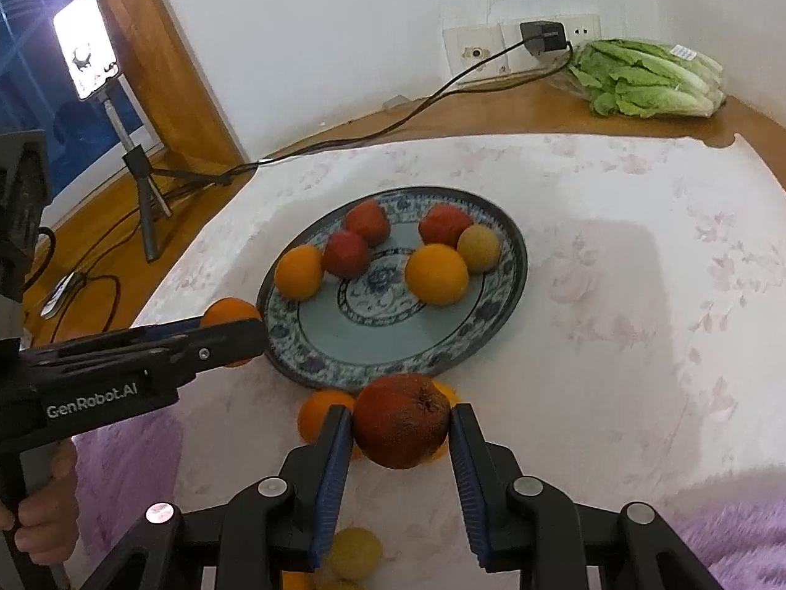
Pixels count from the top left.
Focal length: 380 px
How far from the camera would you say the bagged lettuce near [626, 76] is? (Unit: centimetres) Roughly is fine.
Roughly 31 cm.

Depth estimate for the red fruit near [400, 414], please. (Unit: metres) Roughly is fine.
I'd estimate 0.11 m.

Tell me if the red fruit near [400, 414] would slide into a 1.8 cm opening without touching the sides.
No

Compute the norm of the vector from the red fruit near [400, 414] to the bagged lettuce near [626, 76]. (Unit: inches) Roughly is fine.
Looks like 18 in.

